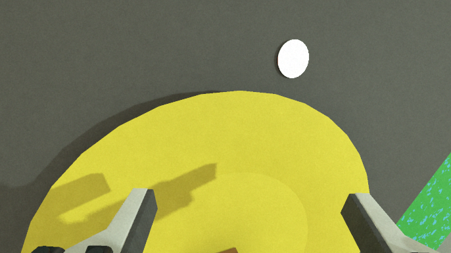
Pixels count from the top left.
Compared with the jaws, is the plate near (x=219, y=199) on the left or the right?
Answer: Left
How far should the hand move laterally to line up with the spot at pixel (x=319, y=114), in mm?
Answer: 45 millimeters to the right
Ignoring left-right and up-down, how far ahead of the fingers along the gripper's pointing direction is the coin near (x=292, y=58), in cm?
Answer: 7.4 centimeters
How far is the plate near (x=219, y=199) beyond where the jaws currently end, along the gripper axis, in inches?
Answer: 1.4 inches
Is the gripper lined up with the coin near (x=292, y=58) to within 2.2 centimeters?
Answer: No
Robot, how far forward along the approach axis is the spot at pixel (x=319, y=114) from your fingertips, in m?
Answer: 0.059 meters
